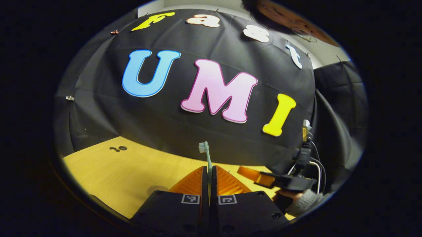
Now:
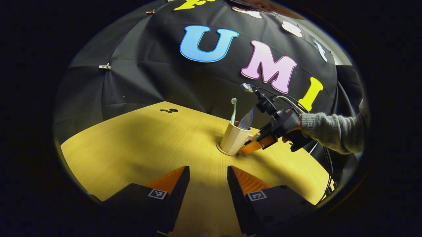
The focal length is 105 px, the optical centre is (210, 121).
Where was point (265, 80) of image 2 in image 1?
[213, 111]
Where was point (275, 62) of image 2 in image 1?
[226, 84]
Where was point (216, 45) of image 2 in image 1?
[154, 74]
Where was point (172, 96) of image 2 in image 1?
[125, 131]
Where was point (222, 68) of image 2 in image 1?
[160, 102]
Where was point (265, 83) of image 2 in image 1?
[213, 115]
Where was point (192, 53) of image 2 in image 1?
[132, 86]
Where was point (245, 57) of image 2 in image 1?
[187, 85]
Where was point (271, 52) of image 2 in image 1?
[221, 72]
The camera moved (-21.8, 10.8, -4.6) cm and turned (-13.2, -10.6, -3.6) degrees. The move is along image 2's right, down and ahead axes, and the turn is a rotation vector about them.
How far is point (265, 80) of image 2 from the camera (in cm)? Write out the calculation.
Match in image 1: (213, 111)
Lens distortion: too large to triangulate
Depth by eye ≈ 53.7 cm
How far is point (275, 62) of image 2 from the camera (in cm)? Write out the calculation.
Match in image 1: (226, 84)
Lens distortion: too large to triangulate
Depth by eye ≈ 46.1 cm
